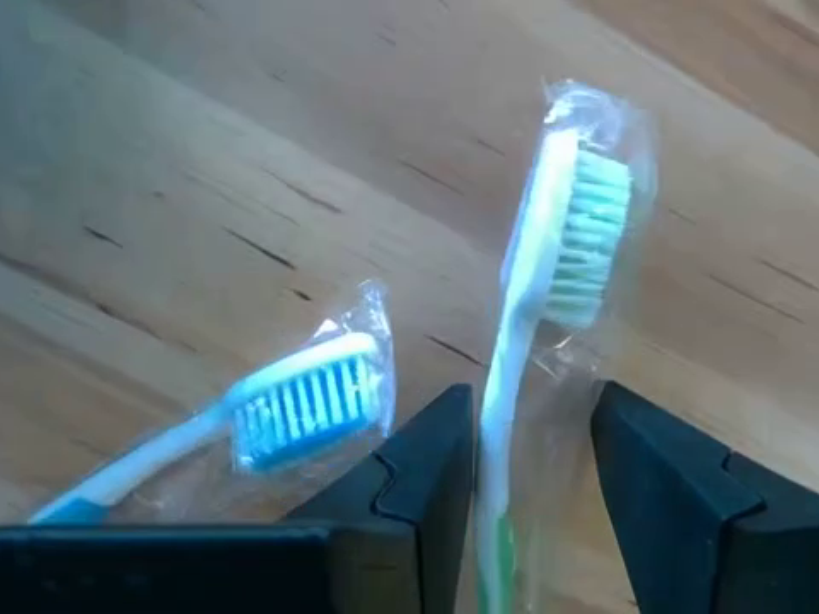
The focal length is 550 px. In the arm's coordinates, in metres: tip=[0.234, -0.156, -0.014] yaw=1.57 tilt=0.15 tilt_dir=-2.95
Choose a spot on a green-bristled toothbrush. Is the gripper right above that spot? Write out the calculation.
Green-bristled toothbrush: pixel (567, 239)
Spot straight below the gripper: (542, 400)
Gap right in the image: about 0.003 m
Gap up in the image: about 0.033 m
Image right, in the arm's axes = (cos(yaw), sin(yaw)) = (cos(1.57), sin(1.57)) = (0.001, 1.000)
Image up, in the arm's axes = (-sin(yaw), cos(yaw)) = (-1.000, 0.001)
Move = gap right * image right + gap up * image up = 0.003 * (0.001, 1.000) + 0.033 * (-1.000, 0.001) = (-0.033, 0.003) m
Goal = tip + move = (0.234, -0.156) + (-0.033, 0.003) = (0.201, -0.153) m
Distance to move = sqrt((-0.033)^2 + 0.003^2) = 0.033 m
Lined up (within 0.02 m)? 0.033 >= 0.02, so no
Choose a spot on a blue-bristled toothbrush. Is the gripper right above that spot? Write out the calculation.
Blue-bristled toothbrush: pixel (301, 406)
Spot straight below the gripper: (542, 400)
Gap right in the image: about -0.041 m
Gap up in the image: about 0.005 m
Image right, in the arm's axes = (cos(yaw), sin(yaw)) = (cos(1.57), sin(1.57)) = (0.001, 1.000)
Image up, in the arm's axes = (-sin(yaw), cos(yaw)) = (-1.000, 0.001)
Move = gap right * image right + gap up * image up = -0.041 * (0.001, 1.000) + 0.005 * (-1.000, 0.001) = (-0.005, -0.041) m
Goal = tip + move = (0.234, -0.156) + (-0.005, -0.041) = (0.229, -0.197) m
Distance to move = sqrt((-0.005)^2 + (-0.041)^2) = 0.041 m
Lined up (within 0.02 m)? 0.041 >= 0.02, so no
